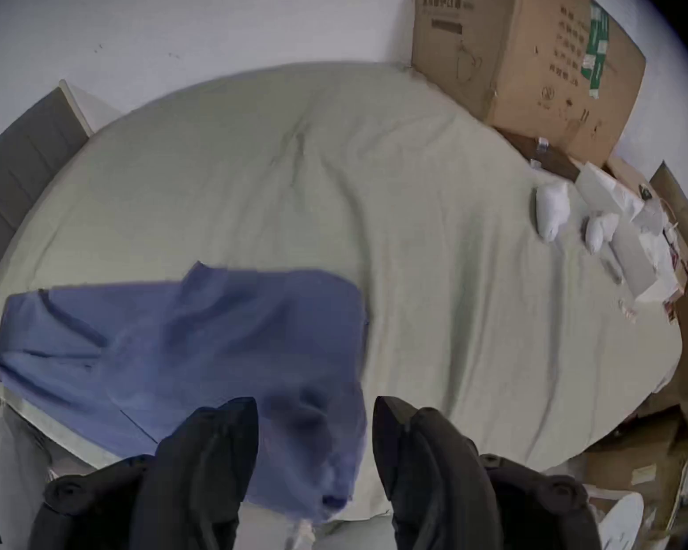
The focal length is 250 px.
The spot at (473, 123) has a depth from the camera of 45.8 cm.
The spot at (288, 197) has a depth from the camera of 27.9 cm.
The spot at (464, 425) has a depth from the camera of 16.2 cm.
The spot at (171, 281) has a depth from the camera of 22.2 cm.
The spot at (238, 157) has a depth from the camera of 33.4 cm.
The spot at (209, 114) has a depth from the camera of 45.8 cm.
